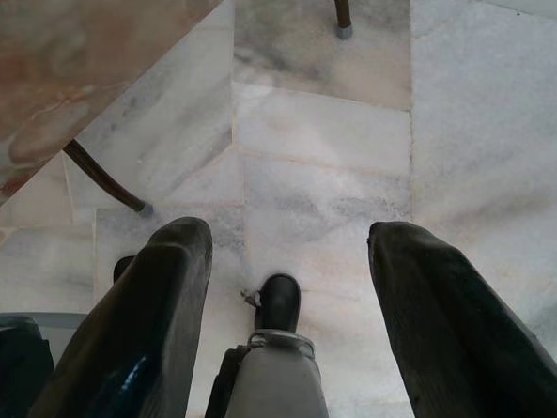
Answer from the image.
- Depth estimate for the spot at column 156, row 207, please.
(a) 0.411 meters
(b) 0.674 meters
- b
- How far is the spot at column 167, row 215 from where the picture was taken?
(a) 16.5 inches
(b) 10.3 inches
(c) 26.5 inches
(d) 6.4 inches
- c
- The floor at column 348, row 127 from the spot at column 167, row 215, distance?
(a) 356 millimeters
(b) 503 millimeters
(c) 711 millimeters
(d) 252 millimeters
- a
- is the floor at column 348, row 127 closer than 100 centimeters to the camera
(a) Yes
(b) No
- a
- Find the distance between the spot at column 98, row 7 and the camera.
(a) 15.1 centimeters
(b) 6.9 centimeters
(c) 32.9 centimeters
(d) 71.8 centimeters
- c
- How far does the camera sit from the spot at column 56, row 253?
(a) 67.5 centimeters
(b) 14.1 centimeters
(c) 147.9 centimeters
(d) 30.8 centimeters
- a
